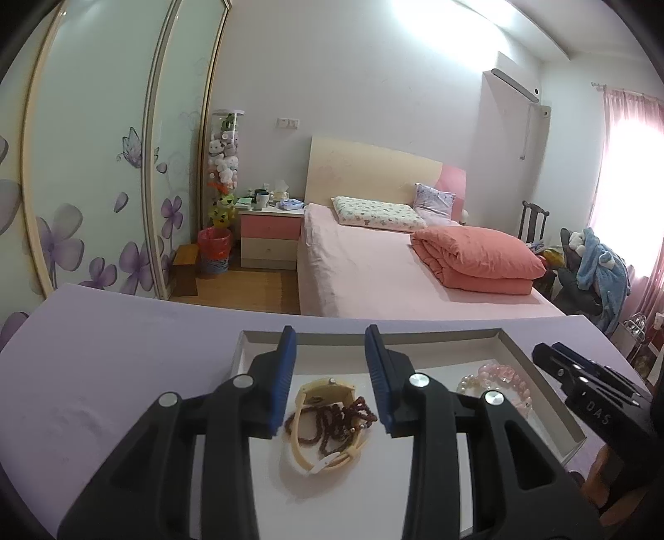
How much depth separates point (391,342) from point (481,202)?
~203 centimetres

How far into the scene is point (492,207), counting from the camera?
~233 centimetres

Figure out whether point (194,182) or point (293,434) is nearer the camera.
point (293,434)

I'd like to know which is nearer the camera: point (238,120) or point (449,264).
point (449,264)

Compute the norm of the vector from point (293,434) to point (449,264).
~116 centimetres

